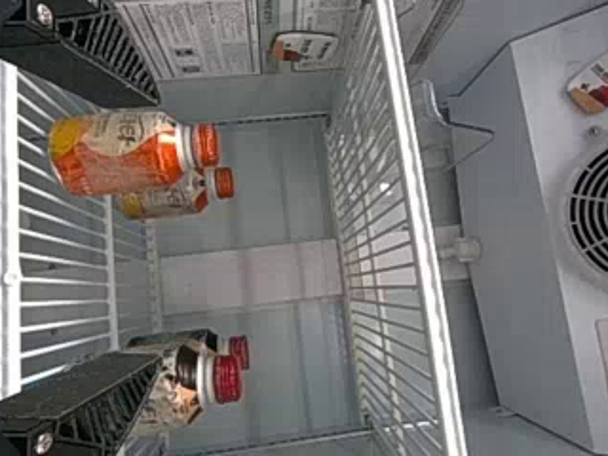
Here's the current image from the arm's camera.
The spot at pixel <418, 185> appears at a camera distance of 0.293 m.
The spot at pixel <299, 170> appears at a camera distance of 0.651 m.
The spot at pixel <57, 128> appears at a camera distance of 0.330 m.
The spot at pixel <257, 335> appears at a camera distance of 0.615 m.
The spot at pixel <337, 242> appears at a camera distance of 0.624 m.
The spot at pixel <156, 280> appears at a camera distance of 0.593 m.
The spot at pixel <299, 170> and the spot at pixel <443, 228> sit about 0.242 m from each other.
